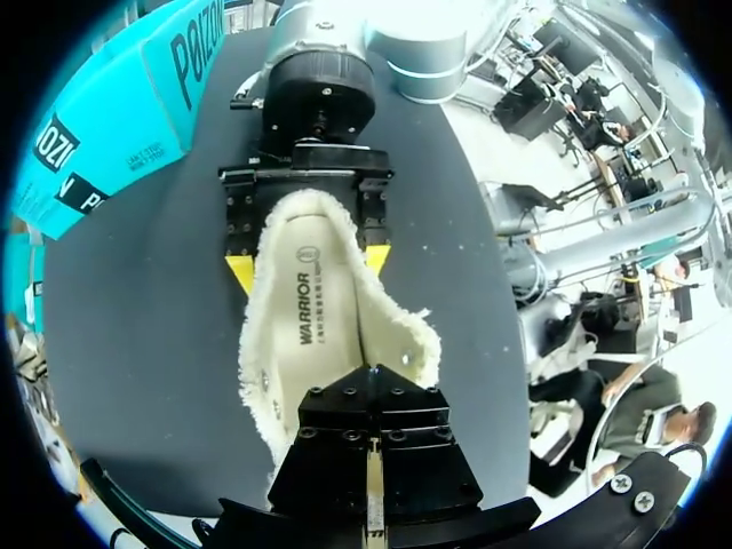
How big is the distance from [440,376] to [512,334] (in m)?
0.114

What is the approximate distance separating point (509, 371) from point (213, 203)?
0.364m

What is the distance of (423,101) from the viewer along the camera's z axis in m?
0.270

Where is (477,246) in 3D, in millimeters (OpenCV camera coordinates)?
(119, -40, 256)

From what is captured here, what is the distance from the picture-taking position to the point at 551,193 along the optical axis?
5.405ft

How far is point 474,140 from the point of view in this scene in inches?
54.88

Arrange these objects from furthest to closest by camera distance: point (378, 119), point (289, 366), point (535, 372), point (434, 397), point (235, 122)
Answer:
point (535, 372) > point (378, 119) > point (235, 122) > point (289, 366) > point (434, 397)

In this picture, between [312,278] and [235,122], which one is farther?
[235,122]

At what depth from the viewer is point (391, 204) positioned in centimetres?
23.1

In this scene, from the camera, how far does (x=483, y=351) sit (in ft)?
0.767

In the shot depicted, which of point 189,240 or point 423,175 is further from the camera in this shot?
point 423,175

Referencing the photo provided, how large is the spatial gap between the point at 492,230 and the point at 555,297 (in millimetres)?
971

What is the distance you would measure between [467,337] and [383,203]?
0.155 m

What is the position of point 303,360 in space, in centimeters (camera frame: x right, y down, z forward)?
(-5.0, 5.7, 16.3)

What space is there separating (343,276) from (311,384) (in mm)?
84

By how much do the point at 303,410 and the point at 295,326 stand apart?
0.101m

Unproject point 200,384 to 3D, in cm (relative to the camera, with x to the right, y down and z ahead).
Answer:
(-14.4, 8.6, 15.0)

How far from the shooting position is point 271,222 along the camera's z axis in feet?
0.494

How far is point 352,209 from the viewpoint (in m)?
0.214

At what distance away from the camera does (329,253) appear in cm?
17.7

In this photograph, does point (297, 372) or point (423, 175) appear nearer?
point (297, 372)

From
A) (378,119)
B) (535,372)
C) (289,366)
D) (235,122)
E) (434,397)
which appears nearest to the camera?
(434,397)

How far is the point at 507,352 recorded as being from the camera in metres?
0.244
